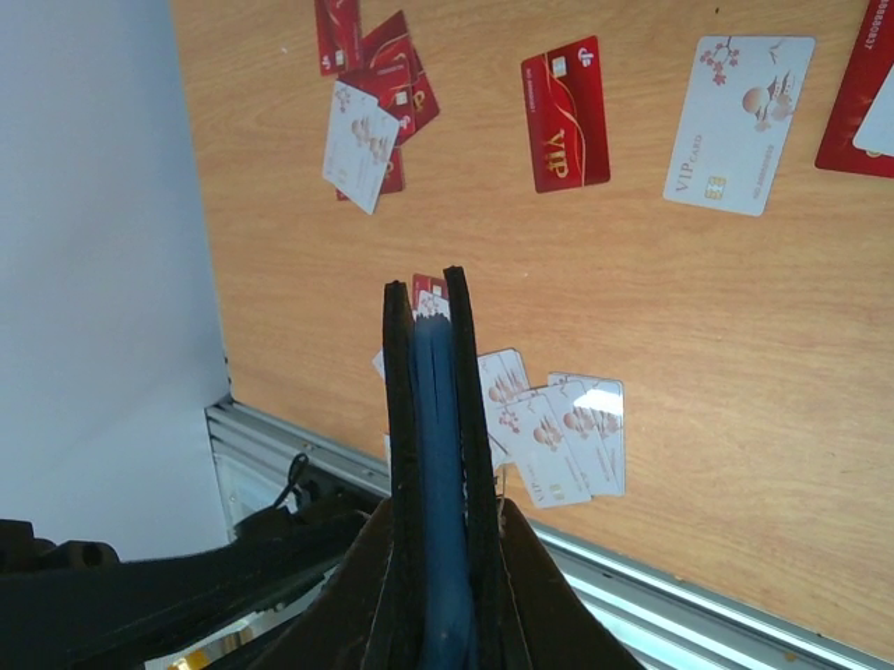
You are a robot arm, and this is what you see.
The red card at pixel (560, 80) is roughly 5.1 cm across.
Judging by eye, the red card at pixel (560, 80) is 34.1 cm from the camera.
The real width of the white card at pixel (746, 80) is roughly 5.3 cm.
The white card at pixel (746, 80) appears at a camera distance of 27.8 cm.
Tip to tip, the red card at pixel (560, 80) measures about 8.4 cm.
From the red card at pixel (560, 80) to the white card at pixel (746, 80) it is 10.7 cm.
